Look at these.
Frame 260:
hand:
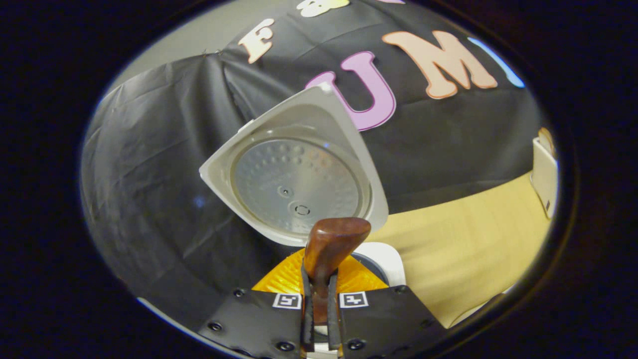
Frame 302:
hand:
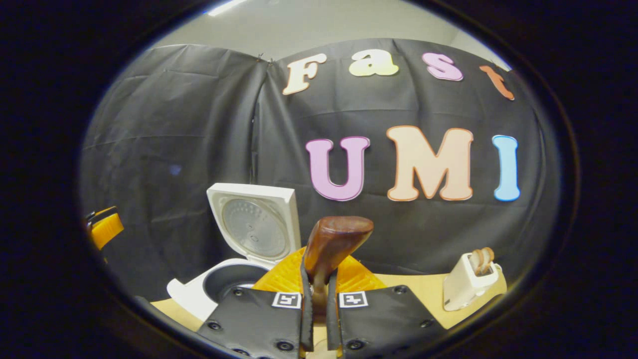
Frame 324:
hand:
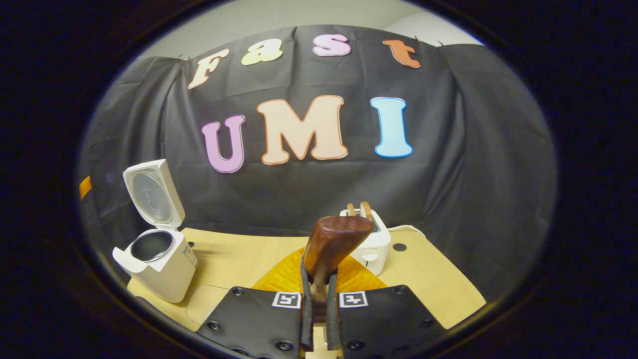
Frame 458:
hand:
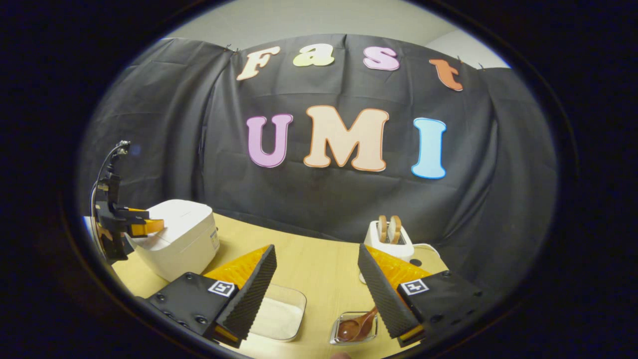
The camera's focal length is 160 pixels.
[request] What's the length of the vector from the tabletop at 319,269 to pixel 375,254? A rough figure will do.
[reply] 394 millimeters
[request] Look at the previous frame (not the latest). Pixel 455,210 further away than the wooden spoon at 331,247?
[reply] Yes
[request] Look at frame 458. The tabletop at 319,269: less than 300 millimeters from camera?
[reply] No
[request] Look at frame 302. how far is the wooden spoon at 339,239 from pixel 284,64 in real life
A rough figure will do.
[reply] 1133 millimeters
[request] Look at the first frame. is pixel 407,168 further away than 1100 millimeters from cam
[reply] No
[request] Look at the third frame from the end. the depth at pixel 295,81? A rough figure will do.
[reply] 706 millimeters
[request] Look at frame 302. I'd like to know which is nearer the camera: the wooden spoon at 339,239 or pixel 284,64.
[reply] The wooden spoon at 339,239
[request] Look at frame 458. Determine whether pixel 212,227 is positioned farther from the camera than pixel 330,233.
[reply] No
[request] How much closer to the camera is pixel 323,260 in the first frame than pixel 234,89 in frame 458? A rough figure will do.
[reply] 620 millimeters
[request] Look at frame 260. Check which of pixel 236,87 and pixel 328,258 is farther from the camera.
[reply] Pixel 236,87
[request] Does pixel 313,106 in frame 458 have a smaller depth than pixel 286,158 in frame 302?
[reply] Yes
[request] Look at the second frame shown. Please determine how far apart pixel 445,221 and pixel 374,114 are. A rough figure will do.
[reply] 534 millimeters
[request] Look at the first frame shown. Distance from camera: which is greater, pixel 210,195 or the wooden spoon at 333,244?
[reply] Pixel 210,195
